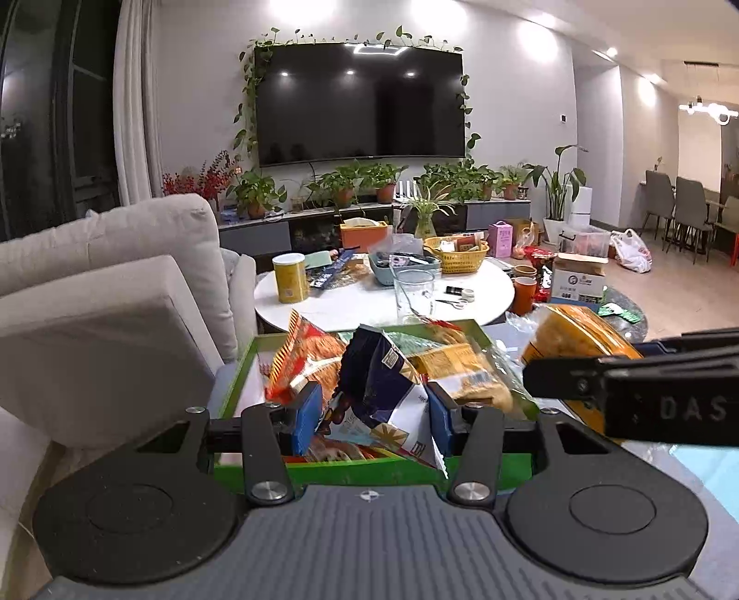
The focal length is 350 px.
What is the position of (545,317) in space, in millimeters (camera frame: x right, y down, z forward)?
(76, 3, 136)

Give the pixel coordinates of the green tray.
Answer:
(476, 335)

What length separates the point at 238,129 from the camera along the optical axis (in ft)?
6.488

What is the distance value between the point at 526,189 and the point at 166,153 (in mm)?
2772

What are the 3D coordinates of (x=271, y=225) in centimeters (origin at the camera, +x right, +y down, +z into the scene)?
(-62.9, -54.3, 214.8)

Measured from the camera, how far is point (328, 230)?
7.434 ft

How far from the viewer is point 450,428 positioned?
0.099m

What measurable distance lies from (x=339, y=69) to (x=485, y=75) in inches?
47.00

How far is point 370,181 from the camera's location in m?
2.257

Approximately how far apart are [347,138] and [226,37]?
1179 mm

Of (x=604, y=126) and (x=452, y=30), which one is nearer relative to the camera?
(x=452, y=30)

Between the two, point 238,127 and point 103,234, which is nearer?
point 103,234

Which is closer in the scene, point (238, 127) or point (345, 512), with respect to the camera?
point (345, 512)

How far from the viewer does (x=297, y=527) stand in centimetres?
5.0

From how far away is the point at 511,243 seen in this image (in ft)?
7.788

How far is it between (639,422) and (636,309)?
1165mm

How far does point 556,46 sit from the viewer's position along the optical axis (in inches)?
86.61

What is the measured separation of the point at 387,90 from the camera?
2088mm
